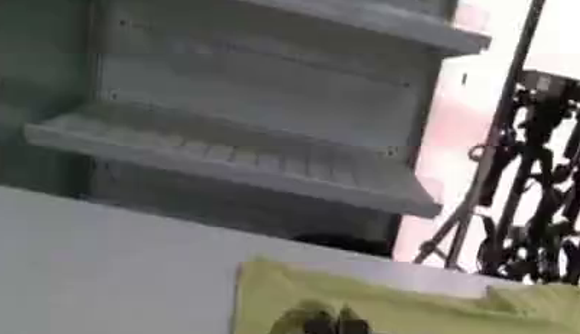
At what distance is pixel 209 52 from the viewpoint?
4.321ft

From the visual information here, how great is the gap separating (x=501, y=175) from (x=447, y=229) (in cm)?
22.6

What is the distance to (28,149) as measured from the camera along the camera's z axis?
41.84 inches

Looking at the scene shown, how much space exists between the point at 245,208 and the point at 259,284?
931 millimetres

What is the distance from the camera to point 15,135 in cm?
100.2

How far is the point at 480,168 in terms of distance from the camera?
92.8 centimetres

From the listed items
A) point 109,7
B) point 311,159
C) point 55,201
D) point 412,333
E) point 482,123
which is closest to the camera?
point 412,333

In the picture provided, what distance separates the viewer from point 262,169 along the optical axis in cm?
104.7

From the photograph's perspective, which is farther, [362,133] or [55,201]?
[362,133]

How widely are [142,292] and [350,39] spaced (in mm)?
1049

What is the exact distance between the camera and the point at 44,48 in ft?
3.498

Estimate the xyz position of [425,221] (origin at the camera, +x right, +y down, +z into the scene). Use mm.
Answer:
(423, 171, 1461)

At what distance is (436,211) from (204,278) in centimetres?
72.4

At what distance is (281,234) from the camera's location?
1406 millimetres

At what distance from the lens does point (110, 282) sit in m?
0.412

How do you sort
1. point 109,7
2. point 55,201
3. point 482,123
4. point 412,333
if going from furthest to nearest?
point 482,123 > point 109,7 > point 55,201 > point 412,333

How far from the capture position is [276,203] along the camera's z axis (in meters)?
1.379

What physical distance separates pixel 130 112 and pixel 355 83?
1.979ft

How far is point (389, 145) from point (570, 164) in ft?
1.594

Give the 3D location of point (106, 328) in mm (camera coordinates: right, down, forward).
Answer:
(-138, 122, 353)

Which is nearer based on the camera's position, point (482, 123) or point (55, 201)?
point (55, 201)

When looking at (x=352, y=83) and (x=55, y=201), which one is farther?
(x=352, y=83)

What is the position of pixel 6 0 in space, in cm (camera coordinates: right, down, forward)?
(-51.2, -29.9, 90.7)
